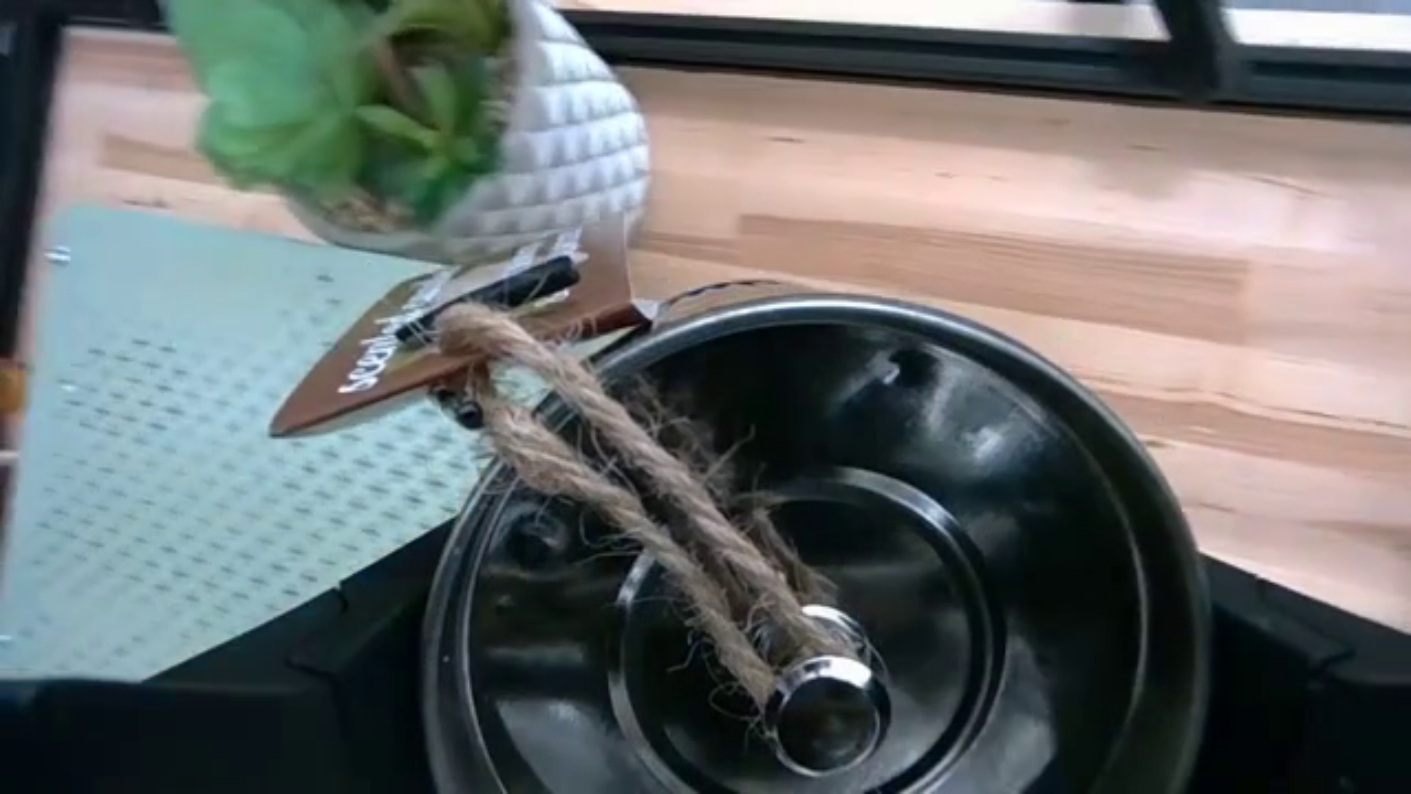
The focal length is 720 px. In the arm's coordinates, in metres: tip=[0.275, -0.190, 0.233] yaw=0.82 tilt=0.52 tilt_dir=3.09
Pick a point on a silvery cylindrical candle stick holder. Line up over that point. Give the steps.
Silvery cylindrical candle stick holder: at (885, 530)
Going straight down, the gripper lands at: (788, 524)
Gap right in the picture: about 0.017 m
Gap up in the picture: about 0.002 m
Picture right, in the arm's axes = (cos(yaw), sin(yaw)) = (cos(0.82), sin(0.82)) = (0.682, 0.731)
Picture up, in the arm's axes = (-sin(yaw), cos(yaw)) = (-0.731, 0.682)
Move = gap right * picture right + gap up * picture up = 0.017 * (0.682, 0.731) + 0.002 * (-0.731, 0.682) = (0.010, 0.014) m
Target = tip + move = (0.275, -0.190) + (0.010, 0.014) = (0.285, -0.176) m
Distance to move = sqrt(0.010^2 + 0.014^2) = 0.017 m
Lined up before the move (within 0.02 m)? 0.017 < 0.02, so yes
